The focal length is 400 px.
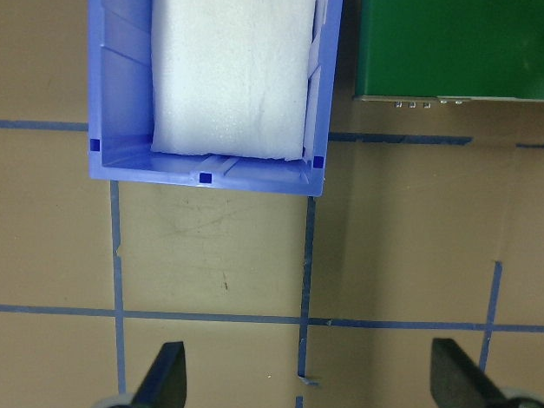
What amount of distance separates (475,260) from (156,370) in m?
0.477

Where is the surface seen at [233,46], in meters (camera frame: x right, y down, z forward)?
(-0.040, -0.164, 0.420)

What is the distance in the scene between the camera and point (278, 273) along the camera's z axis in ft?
1.670

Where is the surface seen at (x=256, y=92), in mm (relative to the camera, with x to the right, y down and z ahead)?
(-17, -119, 429)

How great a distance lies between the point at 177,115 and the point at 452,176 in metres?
0.327

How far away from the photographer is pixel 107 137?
349 mm

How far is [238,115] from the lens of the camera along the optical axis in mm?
434

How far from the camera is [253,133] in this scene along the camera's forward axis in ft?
1.438

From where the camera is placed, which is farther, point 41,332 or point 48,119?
point 41,332

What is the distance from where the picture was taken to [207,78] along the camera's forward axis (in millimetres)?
427

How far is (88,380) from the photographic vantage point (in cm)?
54.5

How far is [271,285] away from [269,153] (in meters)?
0.174

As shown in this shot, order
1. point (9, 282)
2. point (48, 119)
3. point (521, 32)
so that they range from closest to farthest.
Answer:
1. point (521, 32)
2. point (48, 119)
3. point (9, 282)

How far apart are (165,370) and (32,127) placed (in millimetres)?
453

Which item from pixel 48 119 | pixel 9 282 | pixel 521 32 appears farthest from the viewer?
pixel 9 282

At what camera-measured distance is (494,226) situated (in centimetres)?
49.3

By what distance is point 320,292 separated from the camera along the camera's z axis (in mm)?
513

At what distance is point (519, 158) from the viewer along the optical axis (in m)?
0.475

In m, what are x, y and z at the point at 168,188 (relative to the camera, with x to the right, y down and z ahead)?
(-0.125, -0.018, 0.487)

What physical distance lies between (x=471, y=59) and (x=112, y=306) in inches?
19.70

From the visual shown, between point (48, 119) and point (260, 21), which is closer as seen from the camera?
point (260, 21)

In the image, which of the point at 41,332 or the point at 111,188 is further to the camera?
the point at 41,332

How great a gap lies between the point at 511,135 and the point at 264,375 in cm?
43.1
